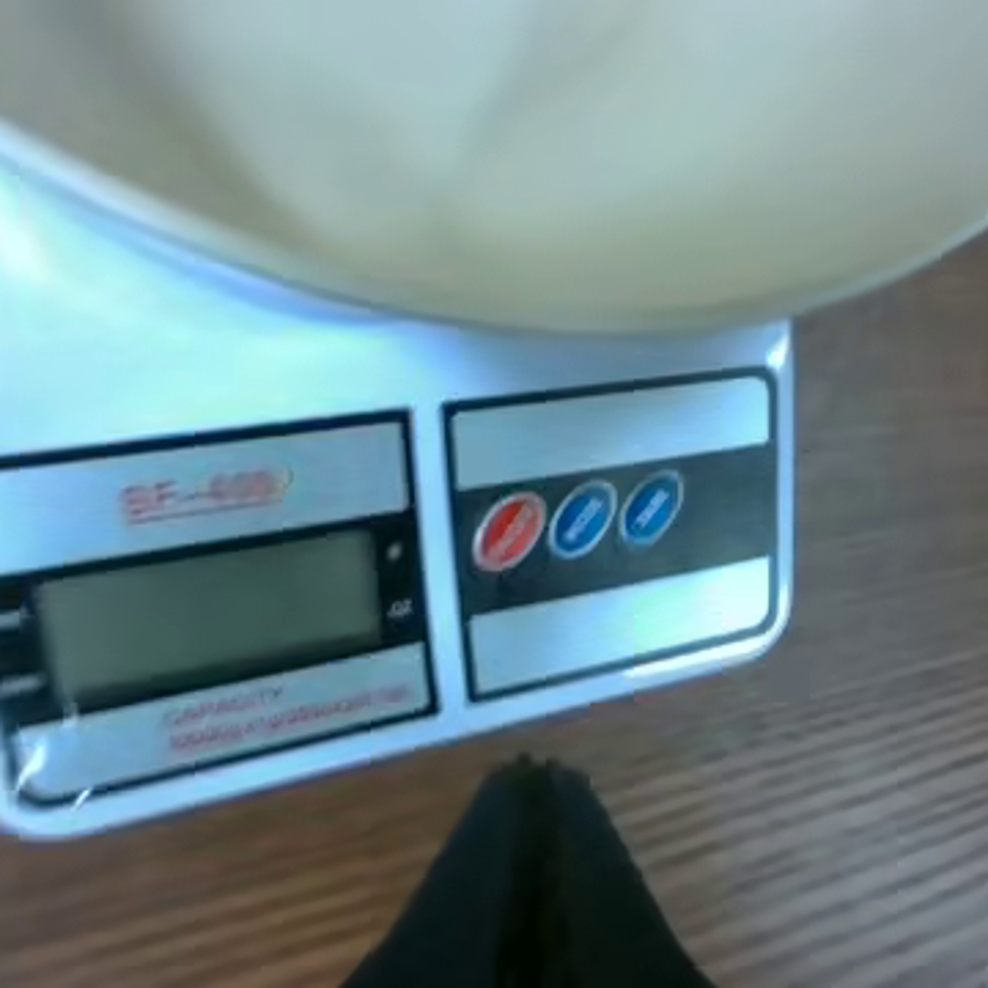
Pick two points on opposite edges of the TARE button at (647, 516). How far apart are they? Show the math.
Actual size ≈ 1.5 cm
Endpoints: (633, 545), (669, 471)
Size in pixels = √((669 - 633)² + (545 - 471)²) = 82 px
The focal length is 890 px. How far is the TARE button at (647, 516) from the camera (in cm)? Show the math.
Distance from the camera = focal length × actual size / size in pixels = 890 × 1.5 / 82 = 16.3 cm
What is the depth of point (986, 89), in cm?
9.9
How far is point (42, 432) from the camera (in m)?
0.126
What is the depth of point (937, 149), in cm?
9.6
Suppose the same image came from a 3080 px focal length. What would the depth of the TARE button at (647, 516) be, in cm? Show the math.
Distance from the camera = focal length × actual size / size in pixels = 3080 × 1.5 / 82 = 56.3 cm
